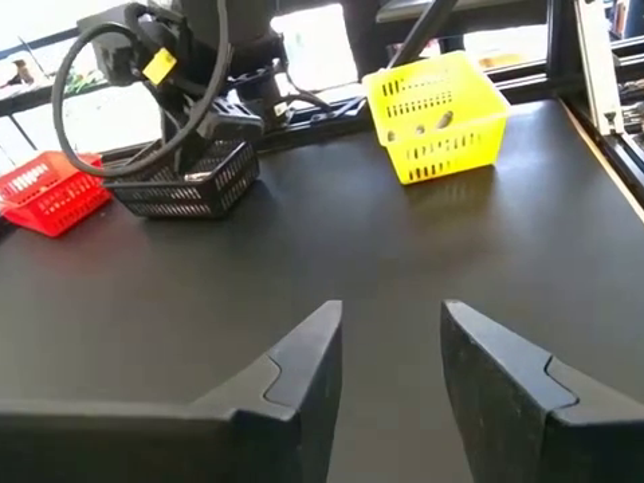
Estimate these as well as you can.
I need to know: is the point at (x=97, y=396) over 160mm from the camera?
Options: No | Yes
Yes

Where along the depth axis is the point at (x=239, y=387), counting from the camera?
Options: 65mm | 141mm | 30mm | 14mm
65mm

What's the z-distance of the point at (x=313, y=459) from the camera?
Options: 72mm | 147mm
72mm

